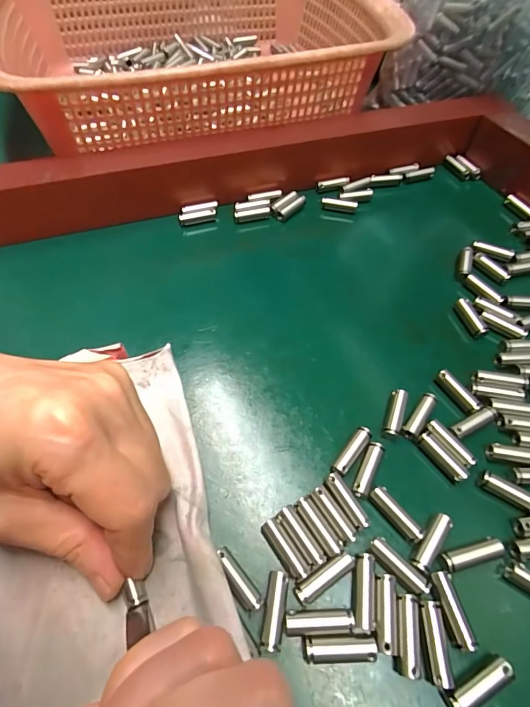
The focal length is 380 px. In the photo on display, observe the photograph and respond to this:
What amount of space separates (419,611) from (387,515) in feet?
0.110

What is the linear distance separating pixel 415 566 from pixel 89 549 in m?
0.122

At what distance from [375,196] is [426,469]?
0.214 metres

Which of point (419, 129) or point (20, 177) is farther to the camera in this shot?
point (419, 129)

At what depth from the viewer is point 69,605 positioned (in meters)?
0.138

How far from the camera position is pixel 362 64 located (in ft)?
0.861

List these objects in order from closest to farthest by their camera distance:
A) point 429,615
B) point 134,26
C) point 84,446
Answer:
point 84,446
point 429,615
point 134,26

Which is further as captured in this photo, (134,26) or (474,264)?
(134,26)

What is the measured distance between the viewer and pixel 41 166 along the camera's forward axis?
8.93 inches

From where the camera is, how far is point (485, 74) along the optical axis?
28.3 cm

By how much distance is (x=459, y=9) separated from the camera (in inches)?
10.19

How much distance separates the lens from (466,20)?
0.261m

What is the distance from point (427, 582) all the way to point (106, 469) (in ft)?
0.409

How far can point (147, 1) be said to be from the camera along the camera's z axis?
13.59 inches

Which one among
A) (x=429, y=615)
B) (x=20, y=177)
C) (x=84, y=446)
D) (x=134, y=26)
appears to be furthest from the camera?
(x=134, y=26)

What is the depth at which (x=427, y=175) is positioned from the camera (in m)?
0.293

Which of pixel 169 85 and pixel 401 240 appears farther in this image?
pixel 401 240

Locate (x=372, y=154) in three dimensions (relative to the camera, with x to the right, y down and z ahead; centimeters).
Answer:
(8.2, -15.1, 28.7)

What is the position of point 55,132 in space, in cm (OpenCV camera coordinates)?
(-13.8, -14.5, 24.9)

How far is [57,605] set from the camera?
13.8 cm

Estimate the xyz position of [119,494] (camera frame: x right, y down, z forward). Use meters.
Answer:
(-0.045, 0.044, 0.117)

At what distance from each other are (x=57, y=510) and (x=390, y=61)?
1.280 ft

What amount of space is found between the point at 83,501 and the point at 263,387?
1.424 ft
